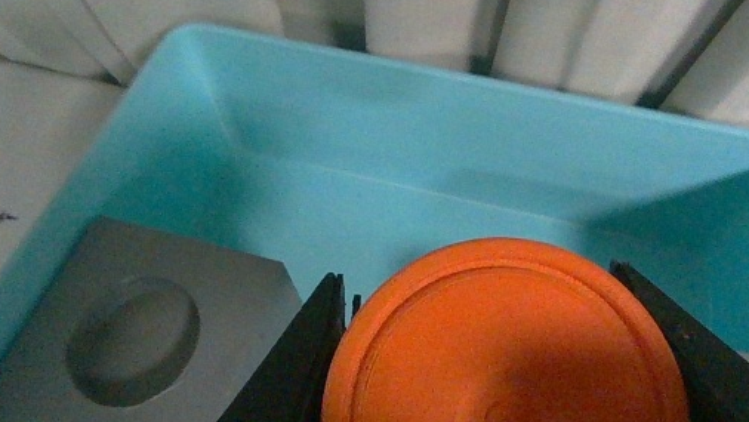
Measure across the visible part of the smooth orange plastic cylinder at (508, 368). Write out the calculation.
True span ≈ 4.4 cm
Endpoints: (329, 368), (678, 368)
Span in the image = 678 - 329 = 349 px
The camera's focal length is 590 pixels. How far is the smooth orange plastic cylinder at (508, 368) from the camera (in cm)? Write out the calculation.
Depth = focal length * true span / span in the image = 590 * 4.4 / 349 = 7.4 cm
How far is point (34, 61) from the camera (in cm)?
42.7
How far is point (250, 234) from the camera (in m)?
0.356
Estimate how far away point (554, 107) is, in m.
0.281
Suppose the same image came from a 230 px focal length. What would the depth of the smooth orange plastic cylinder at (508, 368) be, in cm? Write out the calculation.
Depth = focal length * true span / span in the image = 230 * 4.4 / 349 = 2.9 cm
